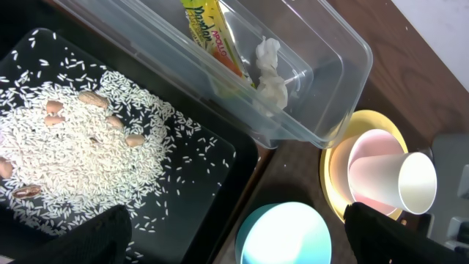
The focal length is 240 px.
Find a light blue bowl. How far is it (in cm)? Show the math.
Pixel: (283, 237)
Edges: (238, 233), (328, 233)
Span in the image = 328 − 238 = 90 px
Physical span ≈ 10.8 cm
Distance from the camera = focal length × physical span / span in the image = 240 × 10.8 / 90 = 28.8 cm
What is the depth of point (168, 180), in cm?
26.3
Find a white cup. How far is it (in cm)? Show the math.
Pixel: (393, 179)
Edges: (385, 203), (402, 154)
Span in the image = √((402 − 385)² + (203 − 154)²) = 52 px
Physical span ≈ 6.6 cm
Distance from the camera = focal length × physical span / span in the image = 240 × 6.6 / 52 = 30.5 cm
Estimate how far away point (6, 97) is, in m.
0.214
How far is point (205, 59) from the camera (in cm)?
18.5
